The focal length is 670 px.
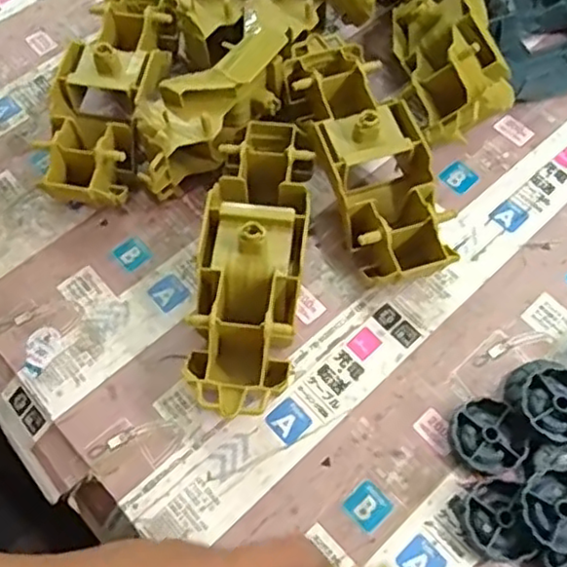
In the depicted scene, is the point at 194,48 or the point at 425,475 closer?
the point at 425,475

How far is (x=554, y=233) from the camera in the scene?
1.389ft

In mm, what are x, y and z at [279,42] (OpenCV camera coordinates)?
(-3, -148, 409)

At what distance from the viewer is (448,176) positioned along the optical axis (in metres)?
0.438

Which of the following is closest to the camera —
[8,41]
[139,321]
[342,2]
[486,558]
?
[486,558]

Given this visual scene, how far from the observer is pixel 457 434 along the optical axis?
362mm

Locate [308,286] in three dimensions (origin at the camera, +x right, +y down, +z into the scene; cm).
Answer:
(1.5, 0.2, 40.1)

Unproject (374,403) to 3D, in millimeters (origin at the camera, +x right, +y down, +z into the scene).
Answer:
(50, 67, 374)

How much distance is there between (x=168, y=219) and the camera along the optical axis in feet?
1.387

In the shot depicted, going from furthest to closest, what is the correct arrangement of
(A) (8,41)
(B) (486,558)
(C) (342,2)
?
(A) (8,41) → (C) (342,2) → (B) (486,558)

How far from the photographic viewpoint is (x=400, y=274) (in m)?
0.368

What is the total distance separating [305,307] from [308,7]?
0.199m

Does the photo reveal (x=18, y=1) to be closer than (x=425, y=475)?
No

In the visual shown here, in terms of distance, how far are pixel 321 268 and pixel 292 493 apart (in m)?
0.133

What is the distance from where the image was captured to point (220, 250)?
36.1cm

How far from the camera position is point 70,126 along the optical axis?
0.403m

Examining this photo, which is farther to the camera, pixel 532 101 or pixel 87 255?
pixel 532 101

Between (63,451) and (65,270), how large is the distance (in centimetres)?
11.0

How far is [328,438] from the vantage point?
36.5cm

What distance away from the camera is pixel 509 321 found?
398 millimetres

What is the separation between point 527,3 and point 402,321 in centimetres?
26.3

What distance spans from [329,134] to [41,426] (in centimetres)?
23.5

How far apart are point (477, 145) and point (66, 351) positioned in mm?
293
